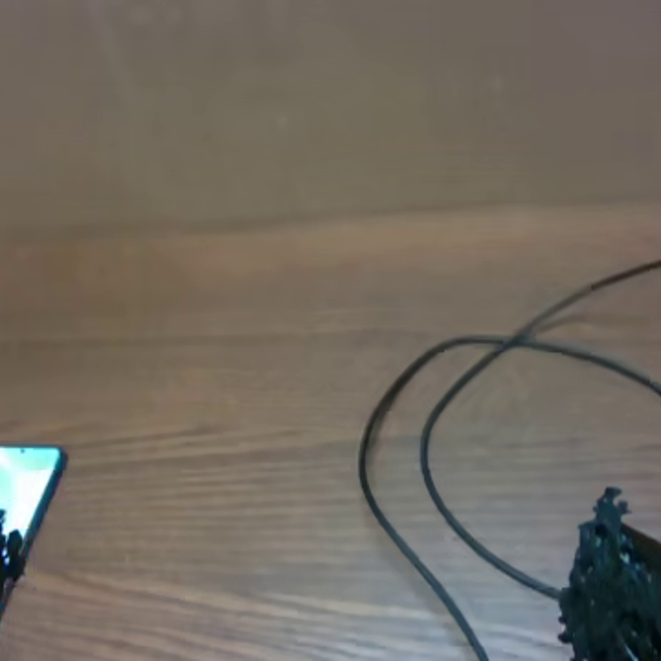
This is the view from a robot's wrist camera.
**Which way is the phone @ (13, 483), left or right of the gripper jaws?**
left

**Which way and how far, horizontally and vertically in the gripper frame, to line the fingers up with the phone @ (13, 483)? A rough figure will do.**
22cm to the left; 23cm down

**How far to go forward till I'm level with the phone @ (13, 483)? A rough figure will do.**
around 29cm

